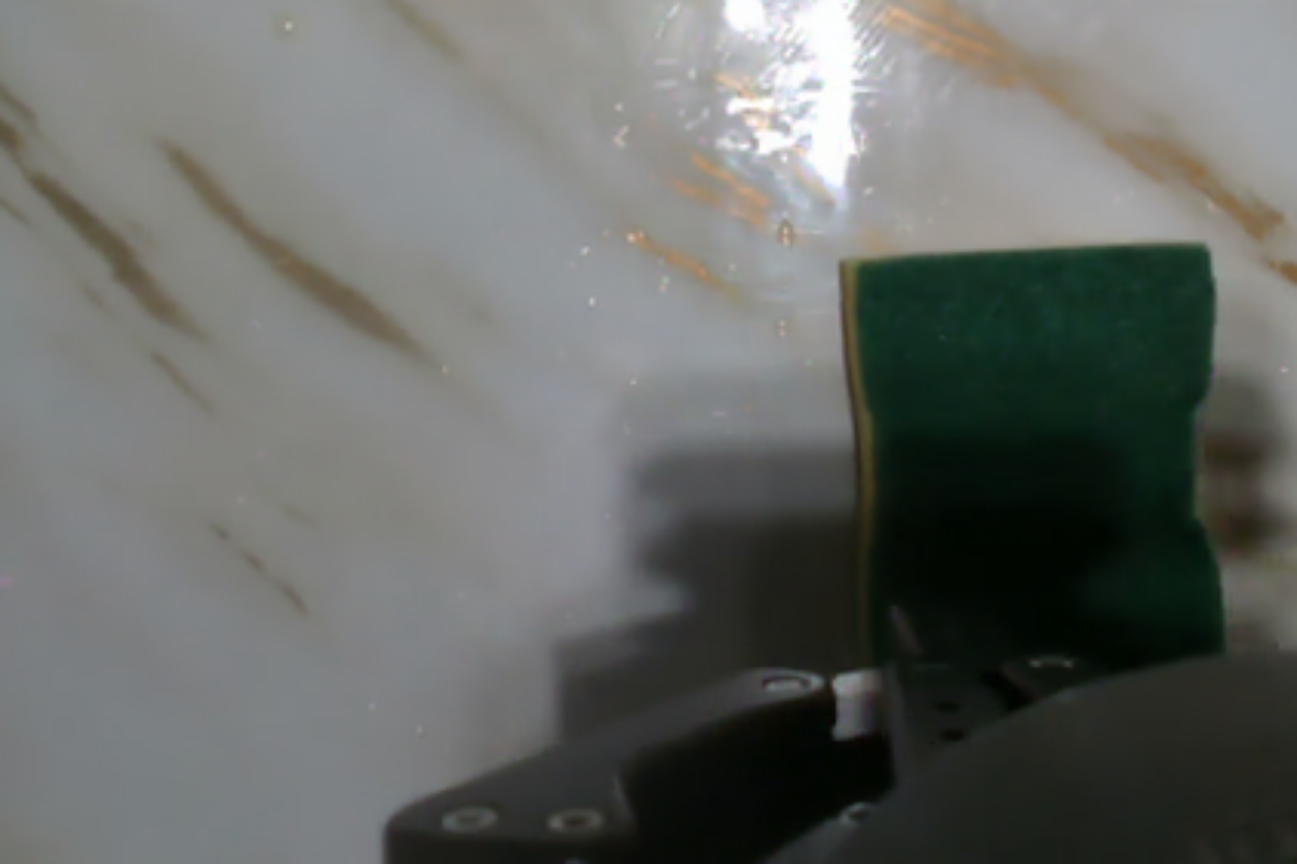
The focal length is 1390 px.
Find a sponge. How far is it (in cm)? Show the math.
Position in the image: (1028, 355)
Edge pixels: (858, 467), (1193, 455)
Size in pixels = √((1193 - 858)² + (467 - 455)²) = 335 px
True size ≈ 6.5 cm
Depth = focal length · true size / size in pixels = 1390 · 6.5 / 335 = 27.0 cm
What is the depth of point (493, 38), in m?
0.305
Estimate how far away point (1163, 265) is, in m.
0.281
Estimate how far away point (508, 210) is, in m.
0.307
